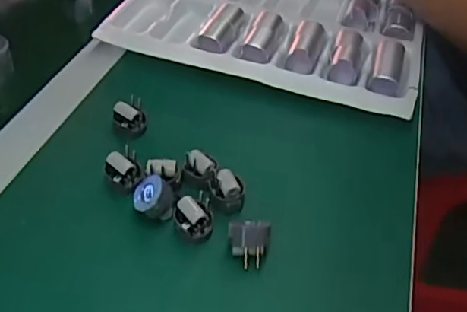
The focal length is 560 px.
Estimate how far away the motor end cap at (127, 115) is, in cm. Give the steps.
Edge pixels: (132, 95), (132, 135)
Real span ≈ 3.3 cm
Span in the image = 135 - 95 = 40 px
Distance = focal length × real span / span in the image = 560 × 3.3 / 40 = 46.2 cm
